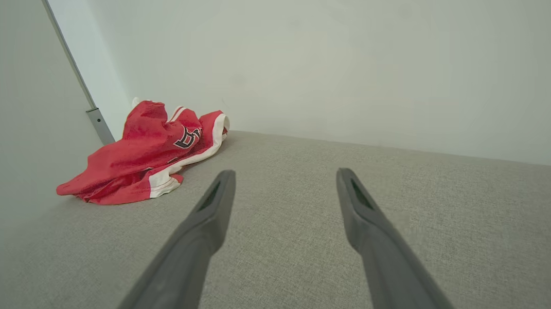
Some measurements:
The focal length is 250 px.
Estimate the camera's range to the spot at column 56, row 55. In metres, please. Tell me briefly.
About 0.900 m from the camera.
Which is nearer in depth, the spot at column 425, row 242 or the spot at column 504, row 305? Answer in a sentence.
The nearer one is the spot at column 504, row 305.
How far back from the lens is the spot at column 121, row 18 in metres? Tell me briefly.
Close to 0.883 m.
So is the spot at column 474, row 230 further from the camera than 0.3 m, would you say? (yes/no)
no
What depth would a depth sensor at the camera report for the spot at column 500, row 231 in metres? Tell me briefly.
0.189 m, roughly.
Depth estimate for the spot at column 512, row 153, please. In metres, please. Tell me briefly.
Approximately 0.405 m.
